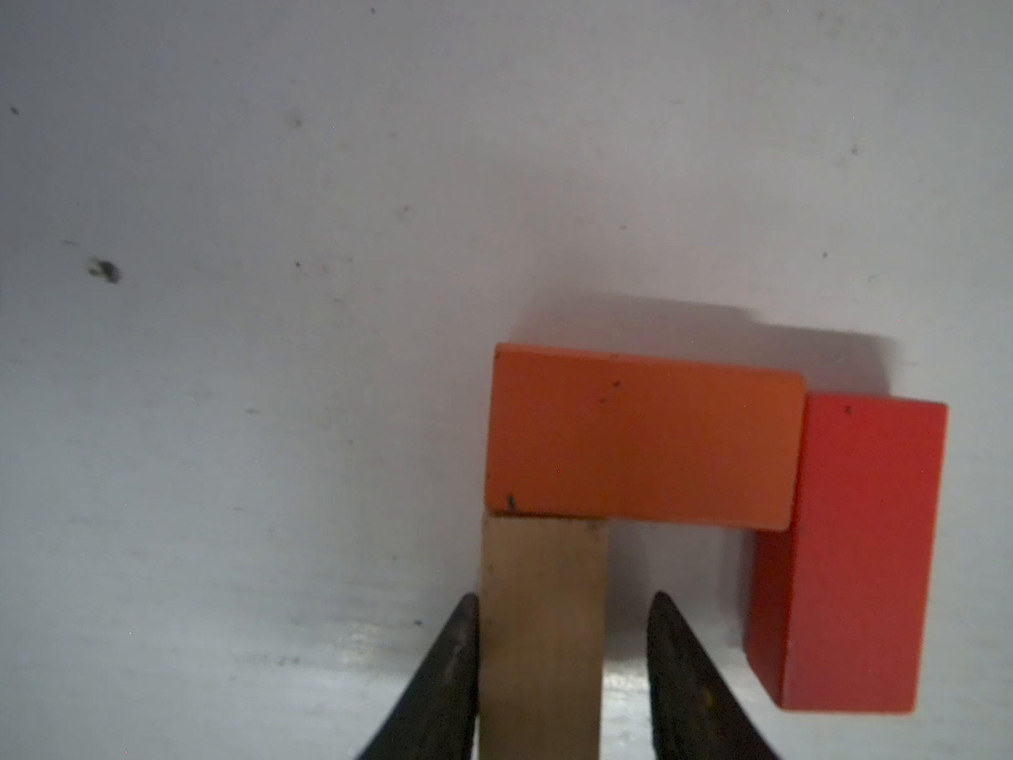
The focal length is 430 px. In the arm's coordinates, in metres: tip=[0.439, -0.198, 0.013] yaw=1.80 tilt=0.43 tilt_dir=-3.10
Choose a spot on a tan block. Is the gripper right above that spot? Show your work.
Tan block: at (541, 632)
Where the gripper would land: (563, 612)
Gap right in the image ≈ -0.005 m
Gap up in the image ≈ 0.004 m
Image right, in the arm's axes = (cos(yaw), sin(yaw)) = (cos(1.80), sin(1.80)) = (-0.227, 0.974)
Image up, in the arm's axes = (-sin(yaw), cos(yaw)) = (-0.974, -0.227)
Move = gap right * image right + gap up * image up = -0.005 * (-0.227, 0.974) + 0.004 * (-0.974, -0.227) = (-0.003, -0.006) m
Goal = tip + move = (0.439, -0.198) + (-0.003, -0.006) = (0.436, -0.204) m
Distance to move = sqrt((-0.003)^2 + (-0.006)^2) = 0.007 m
Lined up (within 0.02 m)? 0.007 < 0.02, so yes
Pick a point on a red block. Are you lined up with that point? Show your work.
Red block: at (854, 558)
Where the gripper would land: (563, 612)
Gap right in the image ≈ 0.054 m
Gap up in the image ≈ 0.017 m
Image right, in the arm's axes = (cos(yaw), sin(yaw)) = (cos(1.80), sin(1.80)) = (-0.227, 0.974)
Image up, in the arm's axes = (-sin(yaw), cos(yaw)) = (-0.974, -0.227)
Move = gap right * image right + gap up * image up = 0.054 * (-0.227, 0.974) + 0.017 * (-0.974, -0.227) = (-0.029, 0.049) m
Goal = tip + move = (0.439, -0.198) + (-0.029, 0.049) = (0.410, -0.149) m
Distance to move = sqrt((-0.029)^2 + 0.049^2) = 0.057 m
Lined up (within 0.02 m)? 0.057 >= 0.02, so no
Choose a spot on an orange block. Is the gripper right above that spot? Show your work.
Orange block: at (642, 437)
Where the gripper would land: (563, 612)
Gap right in the image ≈ 0.013 m
Gap up in the image ≈ 0.040 m
Image right, in the arm's axes = (cos(yaw), sin(yaw)) = (cos(1.80), sin(1.80)) = (-0.227, 0.974)
Image up, in the arm's axes = (-sin(yaw), cos(yaw)) = (-0.974, -0.227)
Move = gap right * image right + gap up * image up = 0.013 * (-0.227, 0.974) + 0.040 * (-0.974, -0.227) = (-0.042, 0.004) m
Goal = tip + move = (0.439, -0.198) + (-0.042, 0.004) = (0.397, -0.194) m
Distance to move = sqrt((-0.042)^2 + 0.004^2) = 0.042 m
Lined up (within 0.02 m)? 0.042 >= 0.02, so no
